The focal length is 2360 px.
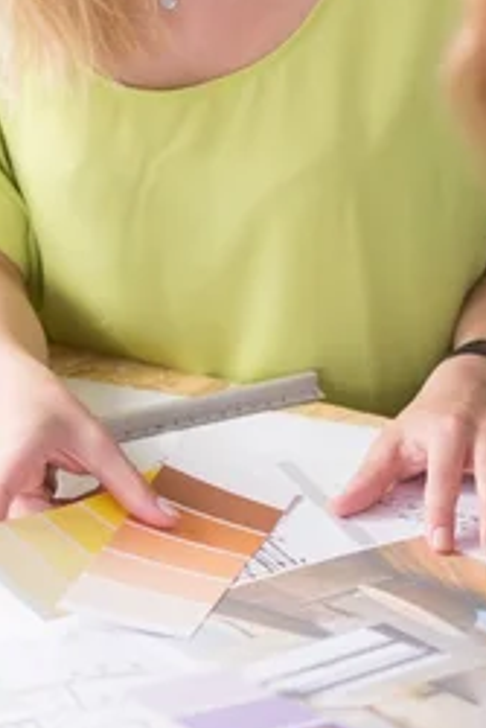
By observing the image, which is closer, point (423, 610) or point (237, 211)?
point (423, 610)

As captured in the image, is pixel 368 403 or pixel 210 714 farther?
pixel 368 403

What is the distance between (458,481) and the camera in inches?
51.5

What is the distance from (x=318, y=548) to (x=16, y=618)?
0.17 metres

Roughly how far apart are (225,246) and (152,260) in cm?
5

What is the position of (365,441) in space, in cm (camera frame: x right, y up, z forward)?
(7, -5, 141)

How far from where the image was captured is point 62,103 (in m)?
1.58

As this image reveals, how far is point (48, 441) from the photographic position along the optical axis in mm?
1345

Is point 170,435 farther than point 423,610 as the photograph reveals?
Yes

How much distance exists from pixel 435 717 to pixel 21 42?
648 millimetres

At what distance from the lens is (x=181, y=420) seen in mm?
1445

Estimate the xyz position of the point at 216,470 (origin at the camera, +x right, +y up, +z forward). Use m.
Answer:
(-0.02, -0.06, 1.37)

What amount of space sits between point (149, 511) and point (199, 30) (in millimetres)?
426

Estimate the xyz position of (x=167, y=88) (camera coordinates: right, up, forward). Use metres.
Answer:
(-0.05, 0.19, 1.59)

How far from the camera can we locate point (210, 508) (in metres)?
1.33

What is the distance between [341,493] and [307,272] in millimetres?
301

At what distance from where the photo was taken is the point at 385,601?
1.22 m

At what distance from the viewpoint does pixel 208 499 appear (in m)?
1.34

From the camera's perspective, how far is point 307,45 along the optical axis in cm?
157

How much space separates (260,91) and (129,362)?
201 millimetres

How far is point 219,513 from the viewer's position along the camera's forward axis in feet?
4.33
